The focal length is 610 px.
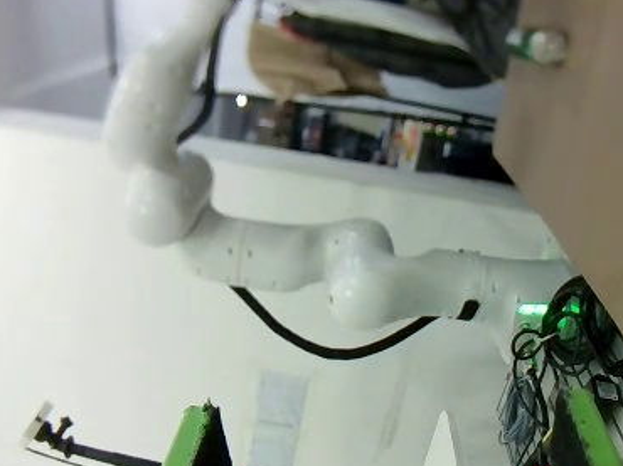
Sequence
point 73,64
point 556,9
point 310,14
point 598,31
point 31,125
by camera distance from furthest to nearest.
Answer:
1. point 73,64
2. point 31,125
3. point 310,14
4. point 556,9
5. point 598,31

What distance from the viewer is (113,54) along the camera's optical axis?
2.065m

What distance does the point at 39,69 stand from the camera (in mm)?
2113

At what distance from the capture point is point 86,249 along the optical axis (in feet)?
5.866

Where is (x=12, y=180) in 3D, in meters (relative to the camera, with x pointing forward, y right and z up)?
(1.756, -0.917, 0.154)

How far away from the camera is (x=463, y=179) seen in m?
1.893

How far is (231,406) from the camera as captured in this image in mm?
1871

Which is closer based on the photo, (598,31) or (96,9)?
(598,31)

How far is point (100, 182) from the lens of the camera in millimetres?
1721

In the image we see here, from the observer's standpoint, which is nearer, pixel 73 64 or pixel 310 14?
pixel 310 14

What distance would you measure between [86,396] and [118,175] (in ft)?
2.532

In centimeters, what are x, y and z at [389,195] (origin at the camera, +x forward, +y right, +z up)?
(162.9, 20.5, 9.7)

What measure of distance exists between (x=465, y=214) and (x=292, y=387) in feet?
2.287

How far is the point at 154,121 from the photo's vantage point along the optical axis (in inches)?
31.43

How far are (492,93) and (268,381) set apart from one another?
3.412 feet

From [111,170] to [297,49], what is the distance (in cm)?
61.9

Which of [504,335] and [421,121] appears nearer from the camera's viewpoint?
[504,335]

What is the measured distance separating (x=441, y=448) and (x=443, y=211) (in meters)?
0.722

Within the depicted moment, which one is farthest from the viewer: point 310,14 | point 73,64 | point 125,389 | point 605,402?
point 73,64

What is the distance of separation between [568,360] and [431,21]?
40.67 inches

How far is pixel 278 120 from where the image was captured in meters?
2.137

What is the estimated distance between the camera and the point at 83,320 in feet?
6.106

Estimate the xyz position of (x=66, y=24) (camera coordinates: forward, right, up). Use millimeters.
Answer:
(2057, -899, 744)
